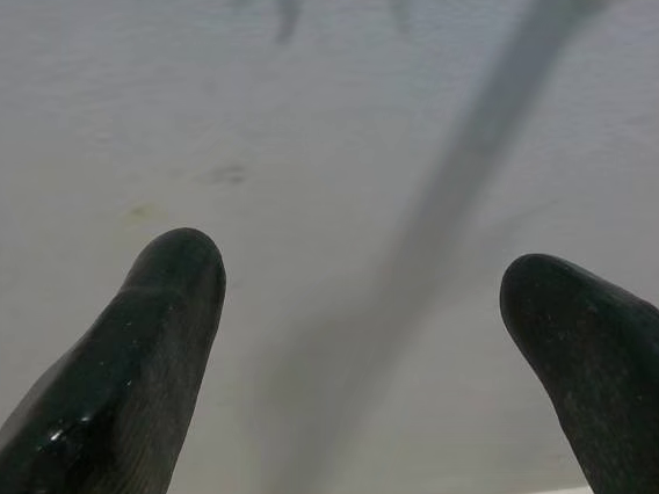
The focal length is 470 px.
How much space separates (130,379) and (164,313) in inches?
0.49

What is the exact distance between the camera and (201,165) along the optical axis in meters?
0.348

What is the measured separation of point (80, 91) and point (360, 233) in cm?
22.9

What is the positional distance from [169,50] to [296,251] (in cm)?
18.2

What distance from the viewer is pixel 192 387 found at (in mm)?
83

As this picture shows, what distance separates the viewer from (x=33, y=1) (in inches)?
10.71

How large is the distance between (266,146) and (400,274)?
6.89 inches

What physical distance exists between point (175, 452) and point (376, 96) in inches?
11.61

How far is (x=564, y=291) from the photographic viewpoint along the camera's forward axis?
0.276 ft

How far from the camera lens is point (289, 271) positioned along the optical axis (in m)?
0.419

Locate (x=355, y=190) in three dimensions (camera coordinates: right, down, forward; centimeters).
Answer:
(2.1, -4.4, 37.6)

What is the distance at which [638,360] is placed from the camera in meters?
0.065

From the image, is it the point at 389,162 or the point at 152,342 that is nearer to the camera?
the point at 152,342

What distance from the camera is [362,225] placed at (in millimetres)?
398

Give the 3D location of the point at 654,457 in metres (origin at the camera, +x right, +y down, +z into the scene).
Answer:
(0.043, 0.028, 0.060)

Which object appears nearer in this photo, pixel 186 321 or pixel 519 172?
pixel 186 321

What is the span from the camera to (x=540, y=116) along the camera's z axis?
35.4 centimetres

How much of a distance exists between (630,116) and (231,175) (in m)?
0.313

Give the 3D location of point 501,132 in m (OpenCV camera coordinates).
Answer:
(0.132, -0.088, 0.359)

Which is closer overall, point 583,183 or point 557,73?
point 557,73

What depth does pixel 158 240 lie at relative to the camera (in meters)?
0.095

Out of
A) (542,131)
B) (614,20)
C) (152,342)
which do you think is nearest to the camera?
(152,342)

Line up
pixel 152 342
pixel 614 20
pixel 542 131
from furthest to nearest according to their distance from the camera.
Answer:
pixel 542 131
pixel 614 20
pixel 152 342
